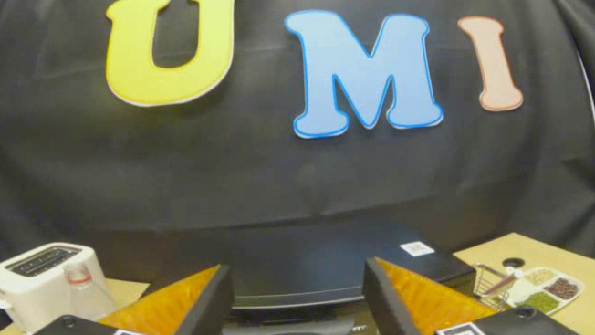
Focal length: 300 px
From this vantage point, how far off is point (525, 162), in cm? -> approximately 69 cm
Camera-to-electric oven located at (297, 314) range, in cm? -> approximately 24 cm
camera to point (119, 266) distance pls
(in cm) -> approximately 59 cm
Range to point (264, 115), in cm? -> approximately 60 cm
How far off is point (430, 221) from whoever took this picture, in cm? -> approximately 66 cm
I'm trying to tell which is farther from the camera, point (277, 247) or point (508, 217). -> point (508, 217)
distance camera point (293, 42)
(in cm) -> approximately 59 cm
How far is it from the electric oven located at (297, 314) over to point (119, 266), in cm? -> approximately 57 cm
